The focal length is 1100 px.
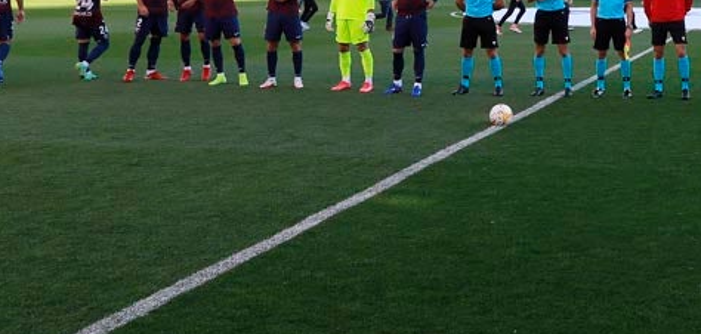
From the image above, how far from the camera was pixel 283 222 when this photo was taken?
281 inches

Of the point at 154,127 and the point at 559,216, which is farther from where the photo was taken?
the point at 154,127

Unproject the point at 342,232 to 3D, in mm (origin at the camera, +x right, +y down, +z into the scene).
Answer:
(-36, 395, 6796)

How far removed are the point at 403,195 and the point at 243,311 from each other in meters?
2.70

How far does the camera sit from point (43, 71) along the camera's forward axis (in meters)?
17.5

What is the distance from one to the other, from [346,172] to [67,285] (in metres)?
3.30

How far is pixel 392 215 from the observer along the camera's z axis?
23.8 feet

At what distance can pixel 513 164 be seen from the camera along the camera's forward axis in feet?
29.3

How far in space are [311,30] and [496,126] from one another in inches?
652

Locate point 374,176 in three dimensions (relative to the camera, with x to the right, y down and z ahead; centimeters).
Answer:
(20, 7, 861)

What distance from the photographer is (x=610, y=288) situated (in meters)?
5.47

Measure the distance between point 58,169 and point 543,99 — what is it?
20.4ft

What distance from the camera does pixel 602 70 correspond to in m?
13.7

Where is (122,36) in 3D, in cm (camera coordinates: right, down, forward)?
(-497, -293, 2537)

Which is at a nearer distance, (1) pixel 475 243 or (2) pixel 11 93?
(1) pixel 475 243

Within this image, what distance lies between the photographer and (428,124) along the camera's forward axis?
37.4ft

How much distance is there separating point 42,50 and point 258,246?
15.8 metres

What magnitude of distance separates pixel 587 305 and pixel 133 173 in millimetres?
4749

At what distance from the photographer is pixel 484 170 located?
8716mm

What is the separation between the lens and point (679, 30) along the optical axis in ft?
43.4

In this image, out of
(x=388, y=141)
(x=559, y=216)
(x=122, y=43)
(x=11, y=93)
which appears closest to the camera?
(x=559, y=216)

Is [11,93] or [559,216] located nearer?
[559,216]

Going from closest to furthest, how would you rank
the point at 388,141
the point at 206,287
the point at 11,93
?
the point at 206,287 → the point at 388,141 → the point at 11,93
